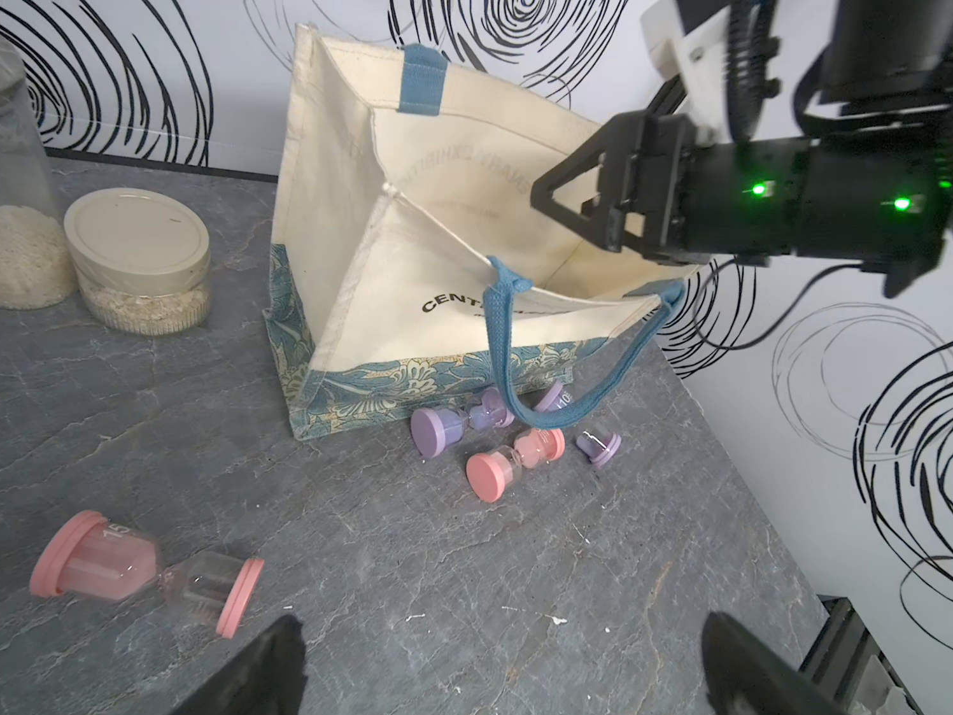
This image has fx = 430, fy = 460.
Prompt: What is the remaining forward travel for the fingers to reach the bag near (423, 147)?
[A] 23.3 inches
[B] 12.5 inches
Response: B

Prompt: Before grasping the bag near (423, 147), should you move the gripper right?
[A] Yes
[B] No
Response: B

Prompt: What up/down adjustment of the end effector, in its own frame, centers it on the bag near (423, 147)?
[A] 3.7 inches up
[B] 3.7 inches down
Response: A

